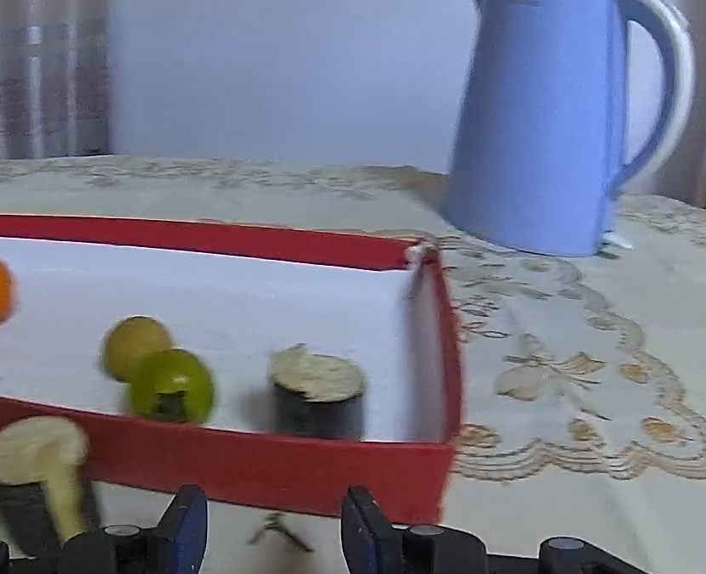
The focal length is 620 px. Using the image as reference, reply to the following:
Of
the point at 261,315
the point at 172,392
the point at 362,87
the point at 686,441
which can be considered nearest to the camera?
the point at 172,392

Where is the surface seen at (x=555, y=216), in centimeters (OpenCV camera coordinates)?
(16.5, -5.8, 49.7)

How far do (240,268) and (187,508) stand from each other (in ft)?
0.870

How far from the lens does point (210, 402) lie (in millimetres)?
229

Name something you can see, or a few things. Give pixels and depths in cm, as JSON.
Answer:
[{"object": "tiny dry stem", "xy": [279, 536], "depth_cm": 19.5}]

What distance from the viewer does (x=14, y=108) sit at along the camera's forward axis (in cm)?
115.9

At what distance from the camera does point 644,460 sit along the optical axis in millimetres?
254

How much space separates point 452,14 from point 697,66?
434 millimetres

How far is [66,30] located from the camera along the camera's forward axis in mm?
1227

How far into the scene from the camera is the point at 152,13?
4.047 ft

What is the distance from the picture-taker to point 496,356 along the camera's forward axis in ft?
1.067

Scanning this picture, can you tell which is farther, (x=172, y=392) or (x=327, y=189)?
(x=327, y=189)

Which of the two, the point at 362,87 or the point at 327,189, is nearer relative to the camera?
the point at 327,189

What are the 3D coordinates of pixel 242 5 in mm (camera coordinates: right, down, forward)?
(-205, -566, 1170)

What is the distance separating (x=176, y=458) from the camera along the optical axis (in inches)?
7.67

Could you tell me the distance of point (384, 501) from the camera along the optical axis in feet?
0.655

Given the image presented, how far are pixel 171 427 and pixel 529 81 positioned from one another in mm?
404
